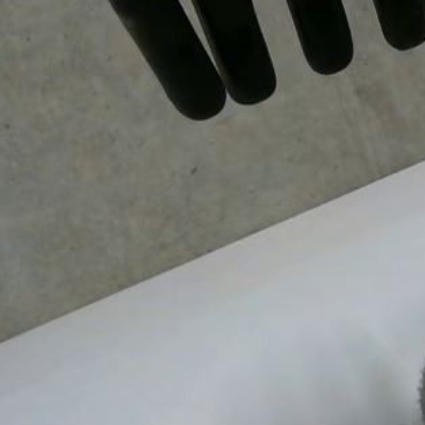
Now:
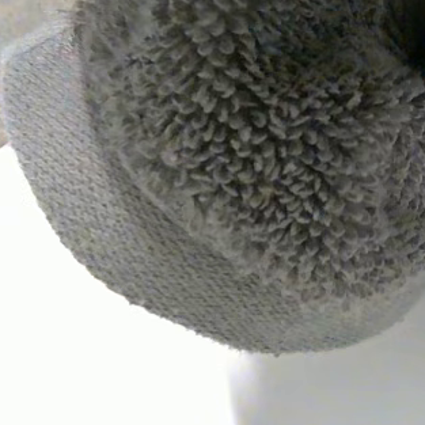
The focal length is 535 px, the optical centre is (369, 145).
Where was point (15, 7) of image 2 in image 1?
[45, 213]
